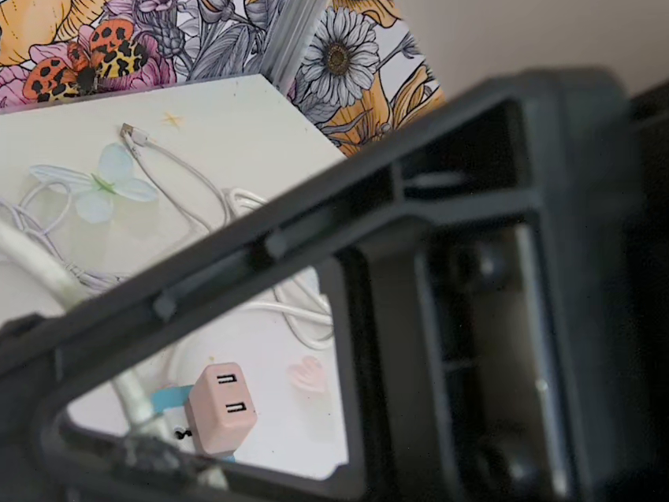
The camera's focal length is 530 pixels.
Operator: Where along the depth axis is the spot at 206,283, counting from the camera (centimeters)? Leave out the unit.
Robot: 6.4
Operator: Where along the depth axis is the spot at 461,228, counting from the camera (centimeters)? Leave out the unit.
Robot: 6.7
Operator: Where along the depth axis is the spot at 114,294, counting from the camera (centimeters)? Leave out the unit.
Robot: 6.1
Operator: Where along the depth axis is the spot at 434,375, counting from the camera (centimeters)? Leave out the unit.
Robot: 7.0
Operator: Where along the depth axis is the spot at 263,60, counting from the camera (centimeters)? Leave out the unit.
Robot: 79.2
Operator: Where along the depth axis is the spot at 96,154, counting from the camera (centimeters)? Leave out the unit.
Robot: 49.7
